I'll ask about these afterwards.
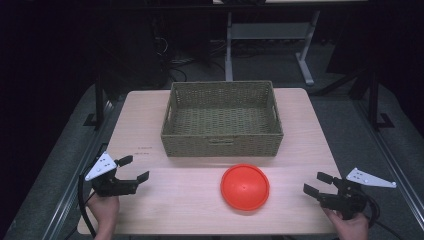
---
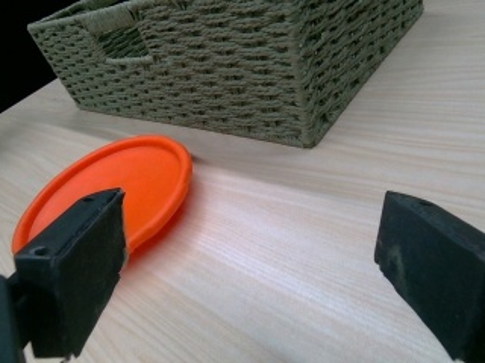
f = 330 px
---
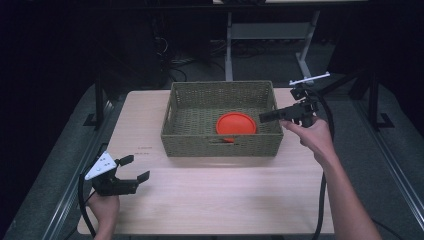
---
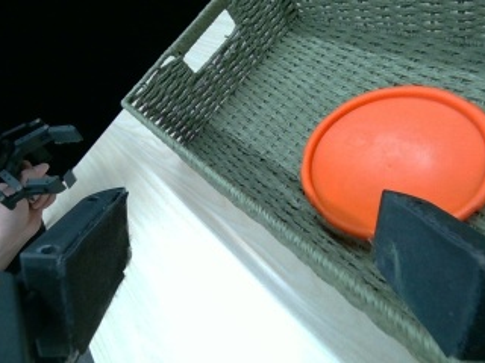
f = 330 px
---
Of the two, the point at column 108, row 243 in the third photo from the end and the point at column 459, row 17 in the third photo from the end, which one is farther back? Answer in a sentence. For the point at column 108, row 243 in the third photo from the end versus the point at column 459, row 17 in the third photo from the end, the deeper object is the point at column 459, row 17 in the third photo from the end.
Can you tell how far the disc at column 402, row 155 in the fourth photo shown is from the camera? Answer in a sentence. The camera sees the disc at column 402, row 155 in the fourth photo shown at a depth of 0.288 metres.
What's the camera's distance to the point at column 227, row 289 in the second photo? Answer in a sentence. The range from the camera to the point at column 227, row 289 in the second photo is 0.181 metres.
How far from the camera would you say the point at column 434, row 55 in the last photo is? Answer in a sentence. The camera is separated from the point at column 434, row 55 in the last photo by 0.331 metres.
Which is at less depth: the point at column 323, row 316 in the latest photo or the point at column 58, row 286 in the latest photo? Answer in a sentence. From the camera's viewpoint, the closer of the point at column 323, row 316 in the latest photo and the point at column 58, row 286 in the latest photo is the point at column 58, row 286 in the latest photo.
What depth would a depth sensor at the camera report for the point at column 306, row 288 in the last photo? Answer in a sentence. The point at column 306, row 288 in the last photo has a depth from the camera of 0.292 metres.
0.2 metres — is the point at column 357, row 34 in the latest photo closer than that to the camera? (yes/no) No
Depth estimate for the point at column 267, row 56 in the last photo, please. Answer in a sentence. The image puts the point at column 267, row 56 in the last photo at a depth of 0.457 metres.
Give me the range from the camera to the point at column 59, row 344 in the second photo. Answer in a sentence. The point at column 59, row 344 in the second photo appears at a camera distance of 0.064 metres.
